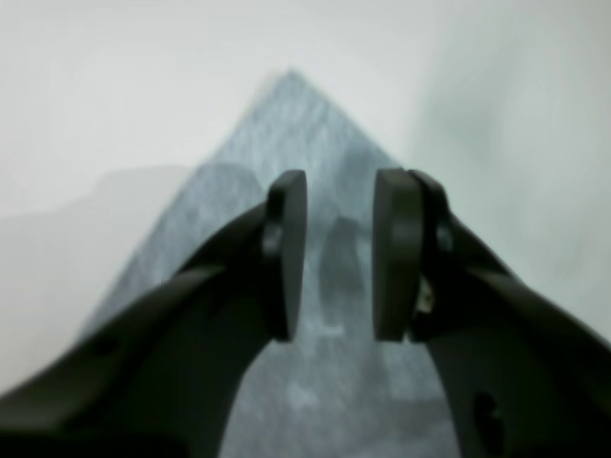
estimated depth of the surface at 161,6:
19.6 cm
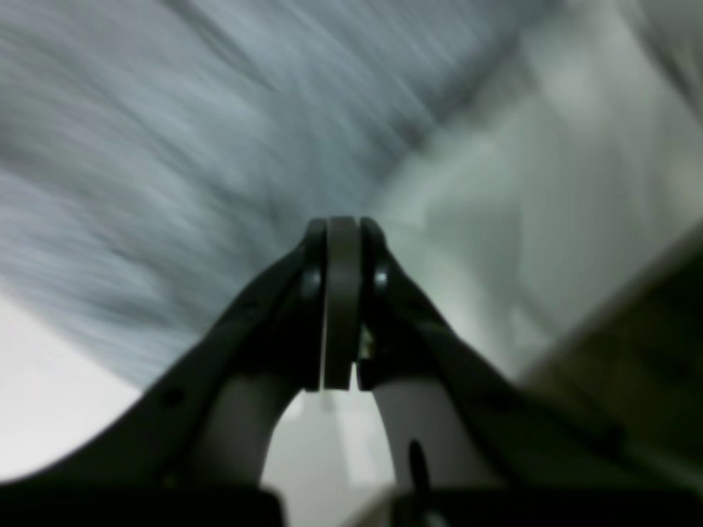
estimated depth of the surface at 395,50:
19.1 cm
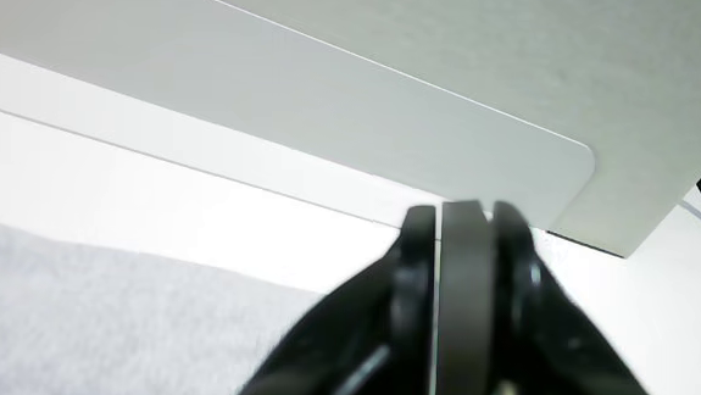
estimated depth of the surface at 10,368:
36.2 cm
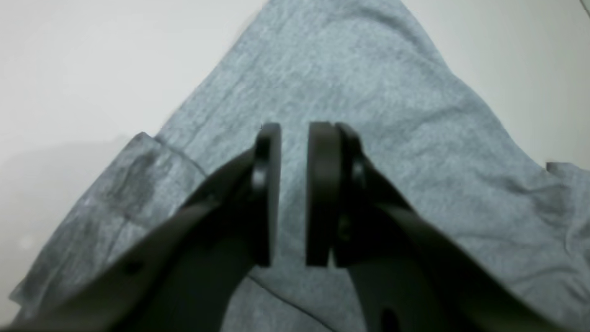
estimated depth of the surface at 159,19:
24.3 cm
